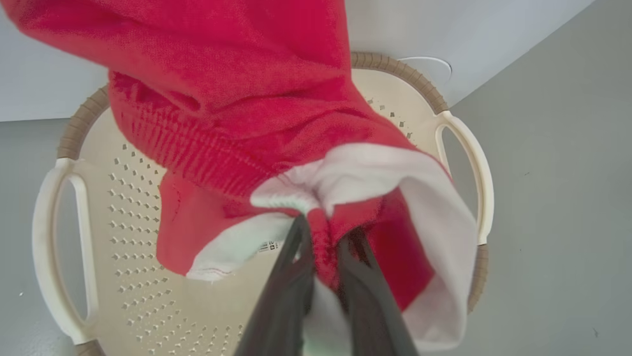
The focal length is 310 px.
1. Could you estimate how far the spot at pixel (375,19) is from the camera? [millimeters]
About 246 millimeters.
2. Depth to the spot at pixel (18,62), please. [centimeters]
About 23.9 centimeters.
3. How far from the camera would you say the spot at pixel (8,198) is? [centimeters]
About 31.2 centimeters.
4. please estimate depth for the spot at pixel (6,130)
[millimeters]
About 324 millimeters.
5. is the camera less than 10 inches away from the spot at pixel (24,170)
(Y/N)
N.
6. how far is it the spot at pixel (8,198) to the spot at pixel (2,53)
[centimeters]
About 16.5 centimeters.
